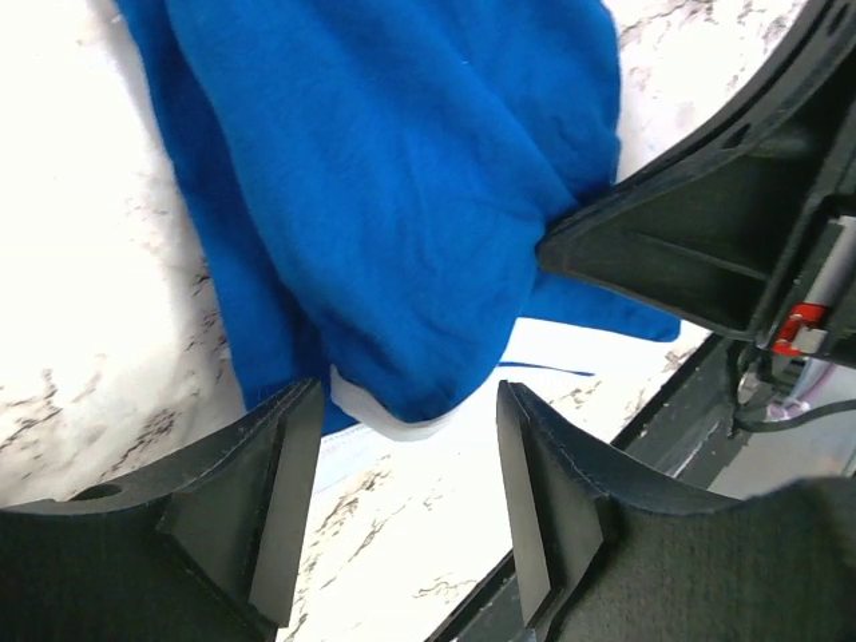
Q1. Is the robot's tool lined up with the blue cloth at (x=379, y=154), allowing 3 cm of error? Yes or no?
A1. no

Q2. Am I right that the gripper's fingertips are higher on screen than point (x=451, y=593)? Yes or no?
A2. yes

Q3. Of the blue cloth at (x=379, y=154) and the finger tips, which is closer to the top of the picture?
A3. the blue cloth at (x=379, y=154)

